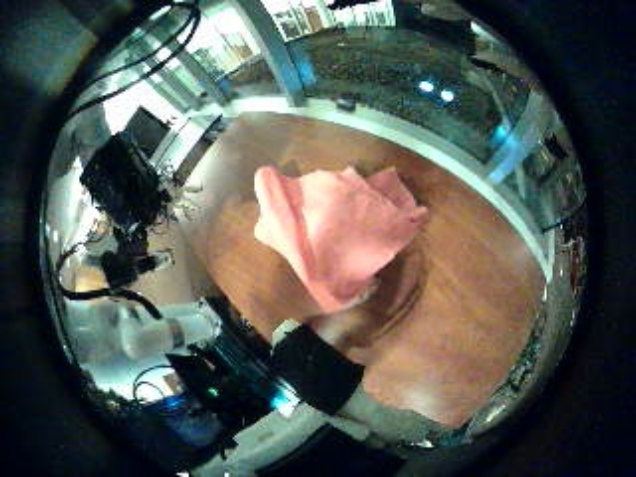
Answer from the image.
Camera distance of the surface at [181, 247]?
156.9 centimeters

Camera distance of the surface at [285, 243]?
27.1 centimeters

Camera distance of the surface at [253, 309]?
33.6 centimeters

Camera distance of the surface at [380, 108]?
67.5 centimeters

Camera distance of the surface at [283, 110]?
94.2 centimeters

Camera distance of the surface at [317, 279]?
25.2 centimeters

